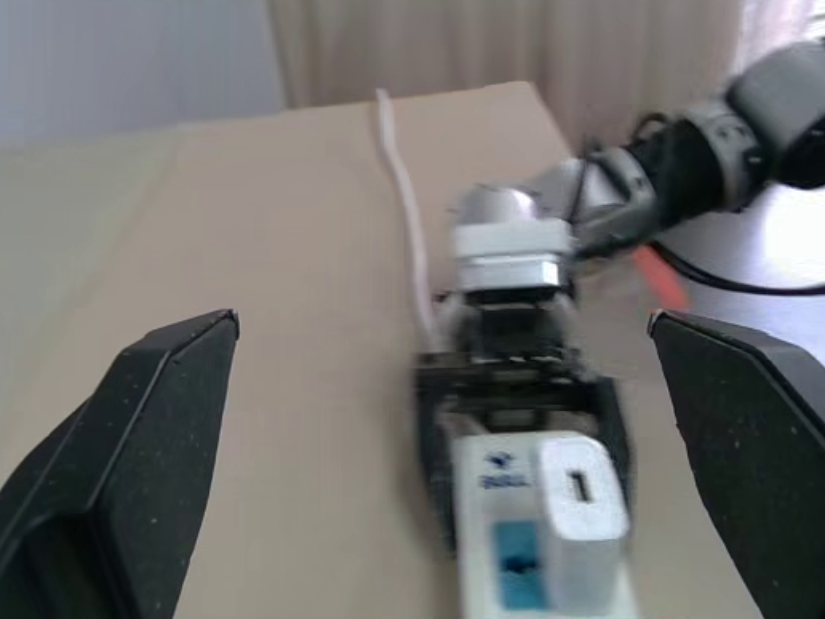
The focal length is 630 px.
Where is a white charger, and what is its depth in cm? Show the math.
Position in the image: (585, 523)
Opposite edges: (578, 436), (590, 615)
Apparent size = sqrt((590 - 578)^2 + (615 - 436)^2) = 179 px
Real size ≈ 5.8 cm
Depth = focal length * real size / apparent size = 630 * 5.8 / 179 = 20.4 cm
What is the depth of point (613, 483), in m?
0.208
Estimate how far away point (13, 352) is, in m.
0.416
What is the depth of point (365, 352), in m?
0.374
